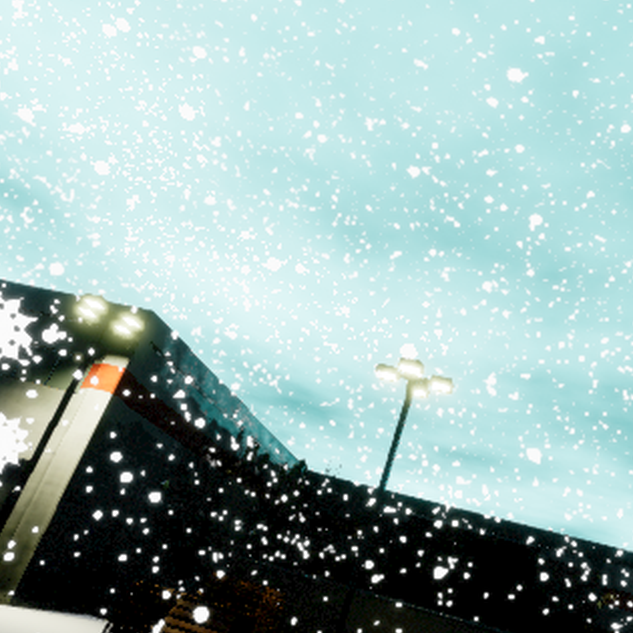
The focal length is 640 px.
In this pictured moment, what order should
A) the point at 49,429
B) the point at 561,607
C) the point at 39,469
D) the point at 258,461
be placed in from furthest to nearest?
the point at 258,461 > the point at 561,607 > the point at 39,469 > the point at 49,429

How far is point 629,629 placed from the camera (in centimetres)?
3415

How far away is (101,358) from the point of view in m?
25.7

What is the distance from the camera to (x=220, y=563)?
35091 mm

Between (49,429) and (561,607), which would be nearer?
(49,429)

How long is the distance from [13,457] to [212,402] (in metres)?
30.3

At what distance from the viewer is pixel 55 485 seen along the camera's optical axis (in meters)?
23.2

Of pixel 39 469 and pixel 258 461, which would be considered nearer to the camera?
pixel 39 469

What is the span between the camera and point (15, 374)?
2644cm

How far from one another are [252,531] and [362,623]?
1452 cm

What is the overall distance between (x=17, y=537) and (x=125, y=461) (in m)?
4.67

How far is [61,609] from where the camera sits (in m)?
24.2

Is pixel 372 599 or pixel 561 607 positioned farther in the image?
pixel 561 607

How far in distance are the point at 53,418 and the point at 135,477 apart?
5604 millimetres

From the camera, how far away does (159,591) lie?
69.9ft

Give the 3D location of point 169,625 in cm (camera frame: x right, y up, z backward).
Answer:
(-414, -922, -1912)

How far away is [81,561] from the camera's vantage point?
81.3 feet

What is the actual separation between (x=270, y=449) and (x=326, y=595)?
43.9ft

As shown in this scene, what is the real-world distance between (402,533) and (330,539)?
10382 mm

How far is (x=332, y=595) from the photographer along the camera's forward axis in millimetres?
25309

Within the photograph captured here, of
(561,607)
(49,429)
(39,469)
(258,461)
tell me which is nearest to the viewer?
(49,429)

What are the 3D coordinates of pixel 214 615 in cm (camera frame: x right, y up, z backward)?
(-288, -897, -1905)

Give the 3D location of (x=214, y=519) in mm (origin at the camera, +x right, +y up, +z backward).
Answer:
(-4927, -10554, -33168)
